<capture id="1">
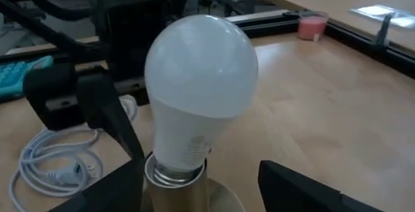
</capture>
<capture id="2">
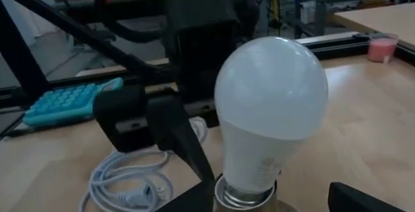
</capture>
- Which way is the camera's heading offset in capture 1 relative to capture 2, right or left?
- right
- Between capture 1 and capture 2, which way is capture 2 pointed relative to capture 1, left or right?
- left
